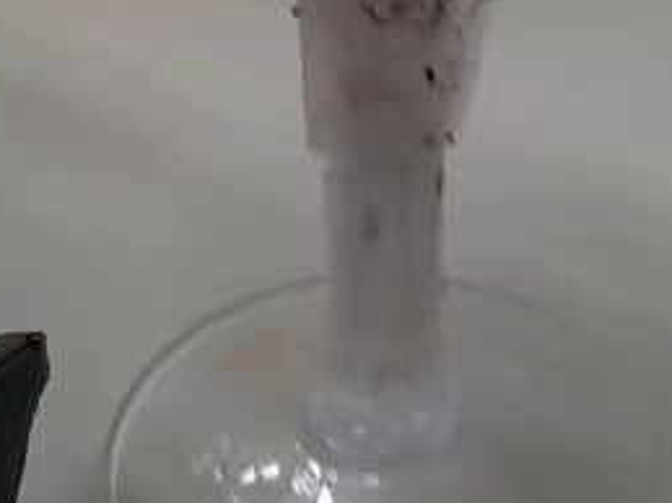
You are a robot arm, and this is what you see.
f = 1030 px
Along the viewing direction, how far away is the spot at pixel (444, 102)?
3.7in or so.
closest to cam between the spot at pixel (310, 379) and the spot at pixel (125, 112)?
It's the spot at pixel (310, 379).
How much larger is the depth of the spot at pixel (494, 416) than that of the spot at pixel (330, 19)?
Something like 1.5in.
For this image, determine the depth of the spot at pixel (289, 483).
The camera is 4.6in from the spot at pixel (289, 483).
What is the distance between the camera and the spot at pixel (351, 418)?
Around 4.8in.
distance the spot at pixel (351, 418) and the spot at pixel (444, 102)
Approximately 1.8in.
